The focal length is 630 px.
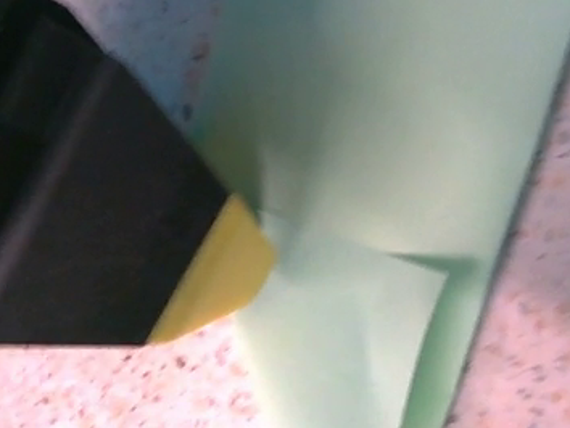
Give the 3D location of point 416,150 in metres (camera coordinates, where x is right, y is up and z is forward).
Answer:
(0.030, 0.015, 0.148)

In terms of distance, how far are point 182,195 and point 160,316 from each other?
2.6cm

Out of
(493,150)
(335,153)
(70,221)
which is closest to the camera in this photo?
(70,221)

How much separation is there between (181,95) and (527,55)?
9.8 cm

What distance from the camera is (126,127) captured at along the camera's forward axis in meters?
0.110

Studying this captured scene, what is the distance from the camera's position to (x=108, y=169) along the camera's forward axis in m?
0.111

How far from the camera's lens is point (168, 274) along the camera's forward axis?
4.83 inches

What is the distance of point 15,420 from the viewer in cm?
23.3

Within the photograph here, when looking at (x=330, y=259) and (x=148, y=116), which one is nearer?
(x=148, y=116)

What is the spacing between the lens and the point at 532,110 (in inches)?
5.28

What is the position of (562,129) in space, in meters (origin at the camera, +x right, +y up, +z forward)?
(0.056, 0.017, 0.131)

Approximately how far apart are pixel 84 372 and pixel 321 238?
10.5cm

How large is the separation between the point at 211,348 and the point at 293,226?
4.5 centimetres

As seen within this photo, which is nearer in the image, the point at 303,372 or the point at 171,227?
the point at 171,227

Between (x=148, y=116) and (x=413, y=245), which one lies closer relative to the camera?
(x=148, y=116)

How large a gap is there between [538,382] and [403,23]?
8.6cm

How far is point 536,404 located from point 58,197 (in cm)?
10.4

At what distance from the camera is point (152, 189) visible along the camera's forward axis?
0.116 m

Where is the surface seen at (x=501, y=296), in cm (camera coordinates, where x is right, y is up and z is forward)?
(4.6, -1.8, 13.7)

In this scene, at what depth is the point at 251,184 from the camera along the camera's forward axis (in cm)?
17.4

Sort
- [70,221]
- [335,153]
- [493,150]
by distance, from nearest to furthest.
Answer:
[70,221] → [493,150] → [335,153]

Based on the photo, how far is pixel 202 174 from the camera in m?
0.119

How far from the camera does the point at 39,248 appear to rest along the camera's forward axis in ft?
0.360
